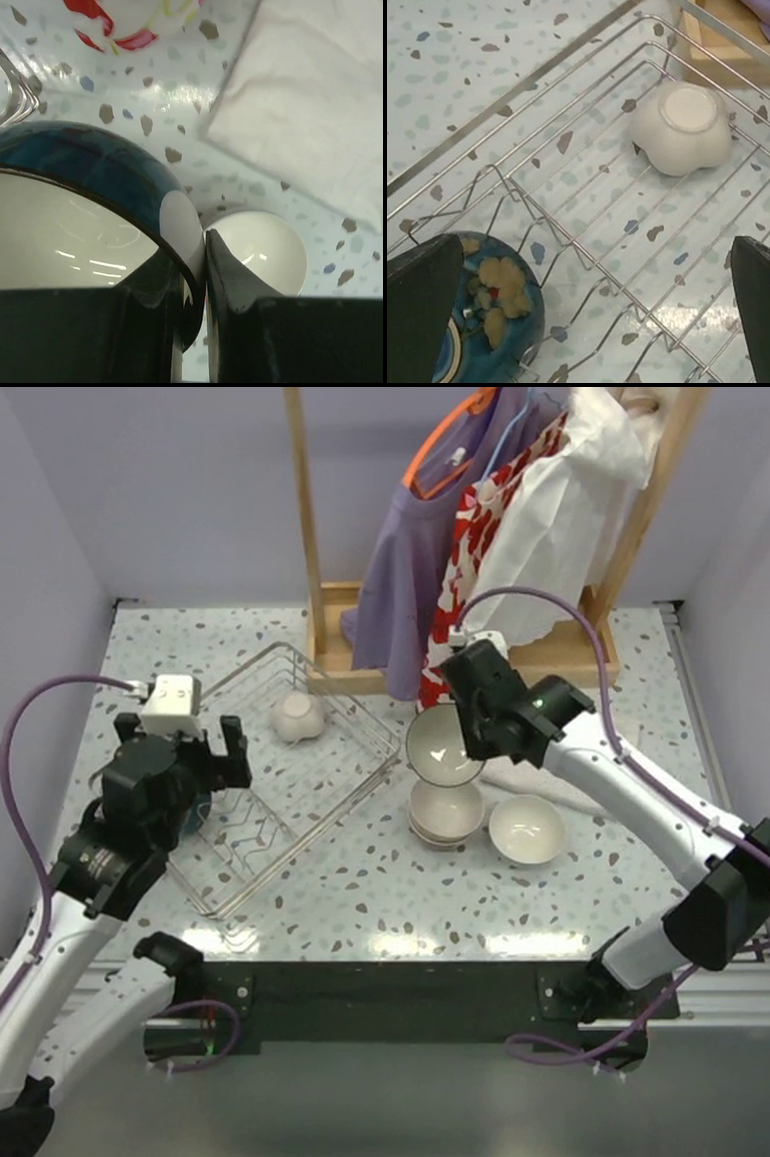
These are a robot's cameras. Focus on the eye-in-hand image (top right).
- On which side, left or right, of the fingers is the pale upside-down bowl near column 682, row 128? Tell me briefly.
- Pretty sure it's right.
- What's the forward offset of the pale upside-down bowl near column 682, row 128 from the fingertips along the tool axis? Tell me briefly.
- Something like 21.7 centimetres.
- What's the z-distance of the blue bowl near column 484, row 314 from the camera? Tell me briefly.
- Roughly 28.7 centimetres.
